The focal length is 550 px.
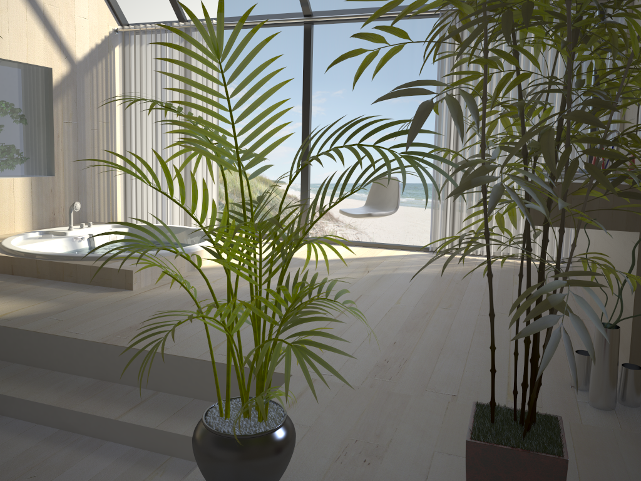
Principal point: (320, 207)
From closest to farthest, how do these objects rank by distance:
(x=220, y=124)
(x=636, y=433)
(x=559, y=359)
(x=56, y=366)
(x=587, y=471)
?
1. (x=587, y=471)
2. (x=636, y=433)
3. (x=559, y=359)
4. (x=56, y=366)
5. (x=220, y=124)

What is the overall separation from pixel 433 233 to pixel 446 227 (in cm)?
14

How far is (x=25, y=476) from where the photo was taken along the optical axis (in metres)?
1.90

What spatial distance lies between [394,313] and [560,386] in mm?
1050

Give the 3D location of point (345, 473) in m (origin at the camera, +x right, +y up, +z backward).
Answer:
(0.07, -0.72, -1.51)

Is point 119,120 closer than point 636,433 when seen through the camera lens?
No

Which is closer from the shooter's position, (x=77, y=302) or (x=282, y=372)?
(x=282, y=372)

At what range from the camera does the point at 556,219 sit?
2151mm

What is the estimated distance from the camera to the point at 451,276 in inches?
156

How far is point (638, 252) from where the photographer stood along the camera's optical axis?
206 centimetres

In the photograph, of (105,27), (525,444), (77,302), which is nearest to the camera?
(525,444)

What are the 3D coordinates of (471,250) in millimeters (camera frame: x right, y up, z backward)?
(302, -87, -1110)

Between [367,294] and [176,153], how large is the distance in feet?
6.57

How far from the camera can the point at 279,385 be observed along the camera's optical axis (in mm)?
2176

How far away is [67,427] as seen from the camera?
221cm

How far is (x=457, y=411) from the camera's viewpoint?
1.88 m

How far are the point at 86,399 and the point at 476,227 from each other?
11.1 ft

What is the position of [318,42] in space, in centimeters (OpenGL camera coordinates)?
(-4, 447, -1504)

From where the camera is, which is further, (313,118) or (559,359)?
(313,118)

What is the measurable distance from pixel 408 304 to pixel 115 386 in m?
1.63

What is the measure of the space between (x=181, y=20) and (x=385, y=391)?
4.63m

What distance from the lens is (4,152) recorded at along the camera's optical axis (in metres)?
4.61

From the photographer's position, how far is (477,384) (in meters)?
2.11
